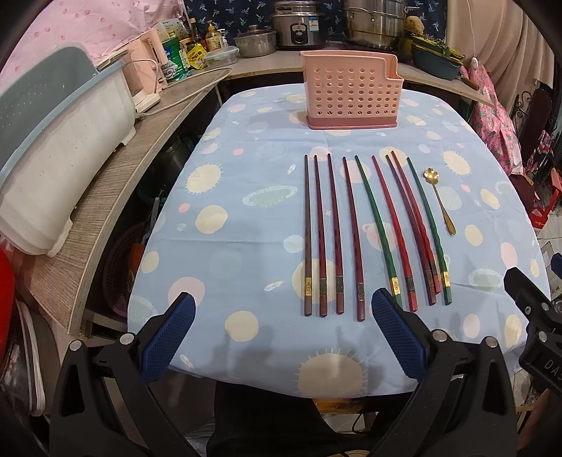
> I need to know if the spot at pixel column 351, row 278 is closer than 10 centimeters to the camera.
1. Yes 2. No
2
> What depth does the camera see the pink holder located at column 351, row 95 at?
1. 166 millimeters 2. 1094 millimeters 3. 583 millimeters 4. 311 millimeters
4
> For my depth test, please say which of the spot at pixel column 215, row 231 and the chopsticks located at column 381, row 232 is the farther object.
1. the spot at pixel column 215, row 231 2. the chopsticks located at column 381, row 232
1
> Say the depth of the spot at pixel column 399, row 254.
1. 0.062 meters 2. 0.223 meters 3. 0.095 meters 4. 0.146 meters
2
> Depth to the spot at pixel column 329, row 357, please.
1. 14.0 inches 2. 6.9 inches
2
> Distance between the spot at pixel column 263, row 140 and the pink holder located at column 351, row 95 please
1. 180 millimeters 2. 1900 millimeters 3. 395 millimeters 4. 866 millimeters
1
